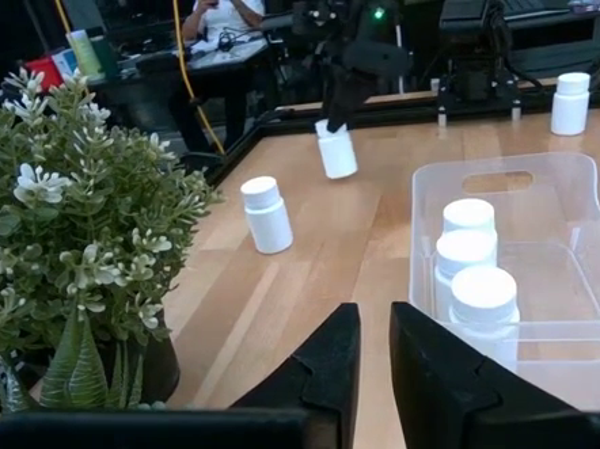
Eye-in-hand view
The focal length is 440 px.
Which sits closer to the camera, the plant at [52, 209] or the bottle at [259, 191], in this frame? Return JSON.
=> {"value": "plant"}
how wide would u say the bottle at [259, 191] is
[centimetres] Return JSON.
=> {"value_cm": 4.0}
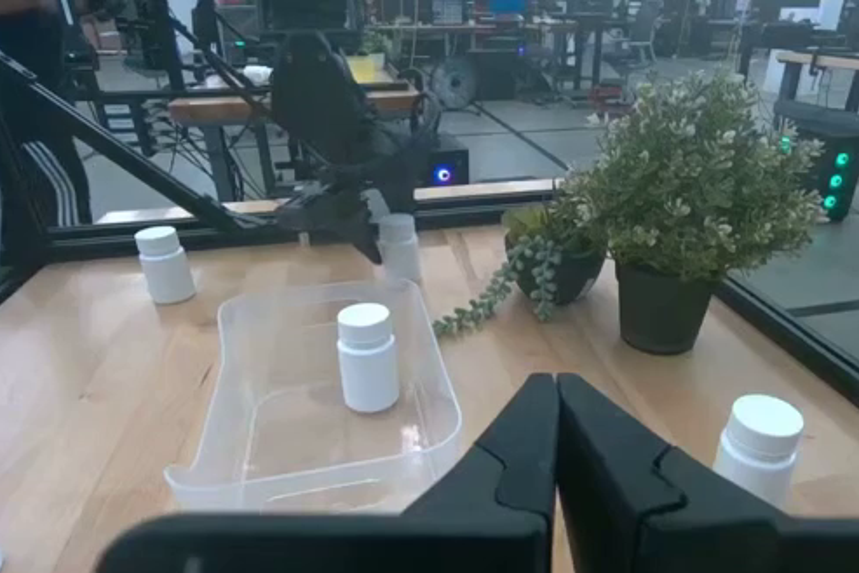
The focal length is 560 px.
Which sits closer to the camera, the bottle at [366, 340] or the white cap at [765, 420], in this frame? Return JSON.
=> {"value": "white cap"}
